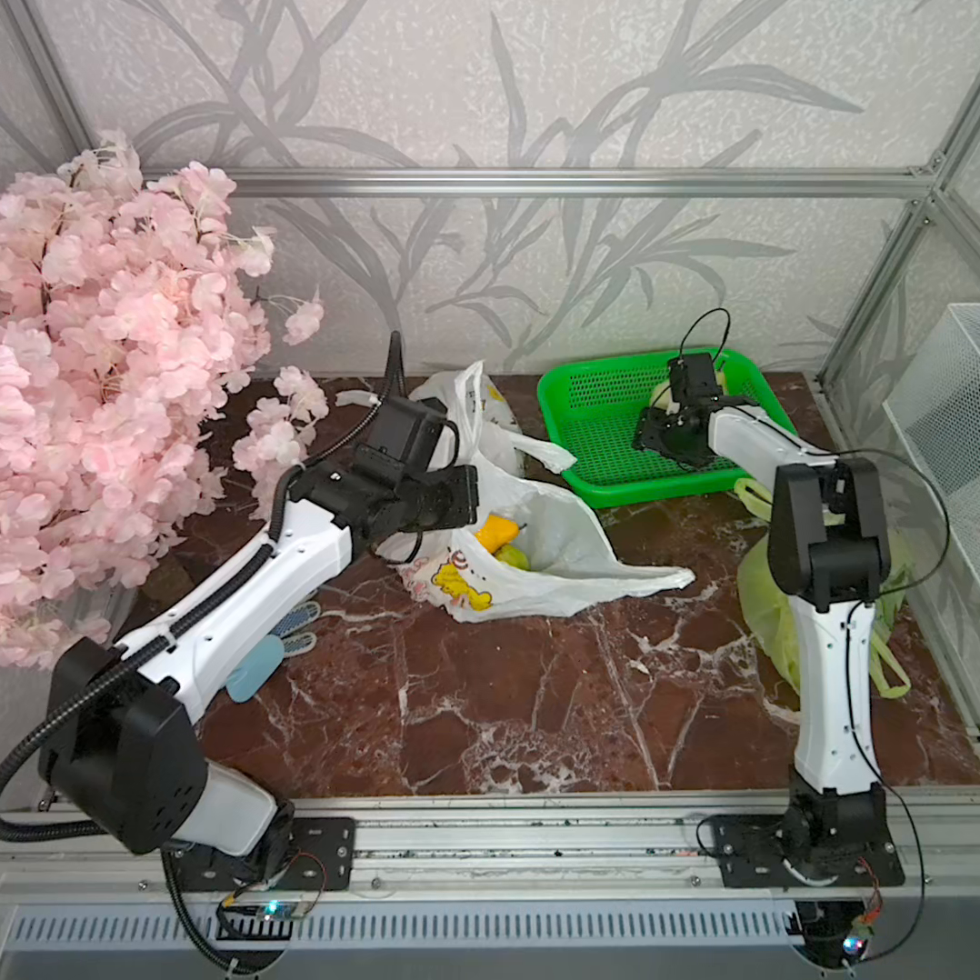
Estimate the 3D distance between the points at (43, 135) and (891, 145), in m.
1.15
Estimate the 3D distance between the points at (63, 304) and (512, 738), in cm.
68.1
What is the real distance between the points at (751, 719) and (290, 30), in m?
1.04
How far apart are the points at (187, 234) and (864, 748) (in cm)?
78.9
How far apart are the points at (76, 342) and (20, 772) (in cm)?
33.8
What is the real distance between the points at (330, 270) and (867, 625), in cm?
89.5
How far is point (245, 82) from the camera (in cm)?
87.4
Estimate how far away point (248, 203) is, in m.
1.00
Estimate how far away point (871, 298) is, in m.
1.11
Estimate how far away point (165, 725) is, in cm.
40.3
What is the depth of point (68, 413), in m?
0.56
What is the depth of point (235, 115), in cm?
90.7
